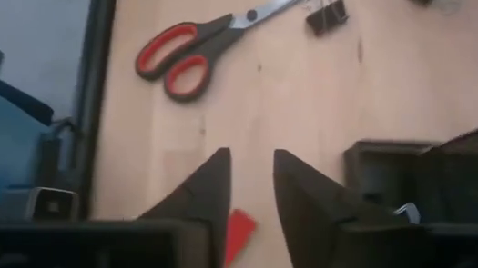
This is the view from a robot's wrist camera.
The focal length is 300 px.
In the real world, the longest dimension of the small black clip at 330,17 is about 3.4 cm.
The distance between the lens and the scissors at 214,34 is 25.9 cm.
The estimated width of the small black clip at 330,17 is 2.1 cm.
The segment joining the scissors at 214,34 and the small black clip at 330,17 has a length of 10.3 cm.
